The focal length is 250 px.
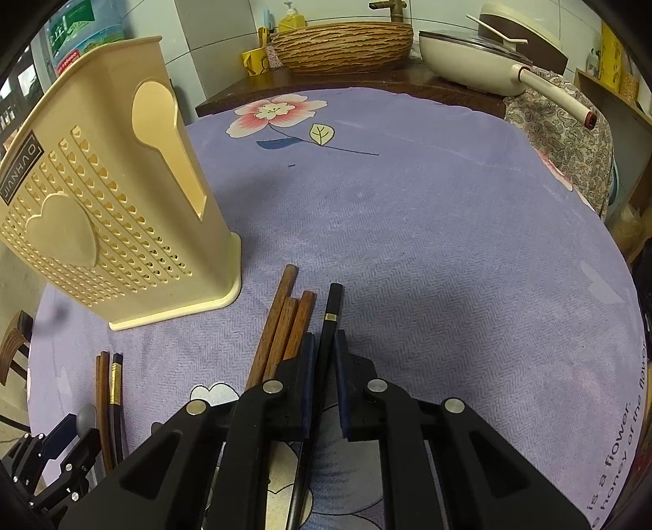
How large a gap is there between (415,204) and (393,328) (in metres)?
0.097

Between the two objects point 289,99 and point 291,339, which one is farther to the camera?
point 289,99

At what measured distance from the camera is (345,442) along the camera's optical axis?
99 mm

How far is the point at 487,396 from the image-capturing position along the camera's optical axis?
9.5cm

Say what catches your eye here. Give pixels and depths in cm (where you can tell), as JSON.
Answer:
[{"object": "black gold-banded chopstick", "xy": [332, 305], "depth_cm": 13.7}, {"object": "holder", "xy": [102, 228]}]

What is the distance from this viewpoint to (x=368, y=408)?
7.0 cm

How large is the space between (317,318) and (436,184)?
5.61 inches

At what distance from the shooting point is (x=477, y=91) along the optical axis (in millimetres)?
360

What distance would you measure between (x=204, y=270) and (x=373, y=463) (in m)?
0.130

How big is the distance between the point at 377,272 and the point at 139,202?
0.423ft

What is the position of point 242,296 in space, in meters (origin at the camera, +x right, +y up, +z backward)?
(-0.053, -0.014, -0.152)

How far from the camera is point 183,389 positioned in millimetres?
121

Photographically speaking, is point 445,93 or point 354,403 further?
point 445,93

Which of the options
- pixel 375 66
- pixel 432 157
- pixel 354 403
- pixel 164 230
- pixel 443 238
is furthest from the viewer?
pixel 375 66

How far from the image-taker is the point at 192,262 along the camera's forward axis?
116 mm

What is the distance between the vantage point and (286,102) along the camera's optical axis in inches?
13.56

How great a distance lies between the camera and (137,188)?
0.071m

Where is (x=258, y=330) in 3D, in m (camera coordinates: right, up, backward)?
(-0.038, -0.032, -0.138)
